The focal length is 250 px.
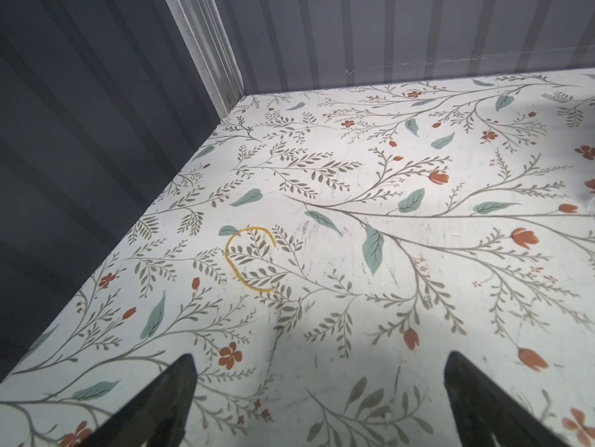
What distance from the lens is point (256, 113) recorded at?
1.190 feet

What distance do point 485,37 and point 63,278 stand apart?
1.770 feet

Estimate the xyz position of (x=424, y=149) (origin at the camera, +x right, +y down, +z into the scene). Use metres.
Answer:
(0.123, -0.066, 0.232)

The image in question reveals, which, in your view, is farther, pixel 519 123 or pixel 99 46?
pixel 99 46

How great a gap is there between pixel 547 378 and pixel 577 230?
9.8 cm

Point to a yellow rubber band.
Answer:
(227,257)

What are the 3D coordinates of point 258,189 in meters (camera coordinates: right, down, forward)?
(-0.037, -0.031, 0.253)

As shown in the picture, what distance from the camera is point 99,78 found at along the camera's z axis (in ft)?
0.934

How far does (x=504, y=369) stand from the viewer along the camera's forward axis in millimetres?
116

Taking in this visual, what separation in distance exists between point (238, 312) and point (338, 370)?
0.247 feet

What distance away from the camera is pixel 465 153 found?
0.704 feet

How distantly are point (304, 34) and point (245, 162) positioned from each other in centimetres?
22.0

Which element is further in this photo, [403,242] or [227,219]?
[227,219]

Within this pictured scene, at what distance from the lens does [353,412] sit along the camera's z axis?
0.123 metres

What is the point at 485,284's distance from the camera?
14.3 centimetres

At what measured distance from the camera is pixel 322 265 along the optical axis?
0.181 meters

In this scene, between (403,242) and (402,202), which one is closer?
(403,242)

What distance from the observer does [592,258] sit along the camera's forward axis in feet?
0.444
